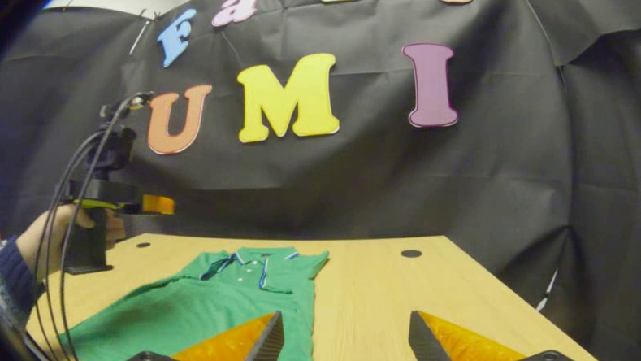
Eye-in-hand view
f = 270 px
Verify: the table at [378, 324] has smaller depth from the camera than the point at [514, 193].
Yes
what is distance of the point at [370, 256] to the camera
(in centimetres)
60.0 centimetres
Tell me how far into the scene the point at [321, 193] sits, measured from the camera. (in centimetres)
78.9 centimetres
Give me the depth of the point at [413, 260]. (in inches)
21.7 inches
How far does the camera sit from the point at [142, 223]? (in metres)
0.954 metres
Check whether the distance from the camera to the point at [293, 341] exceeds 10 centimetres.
Yes
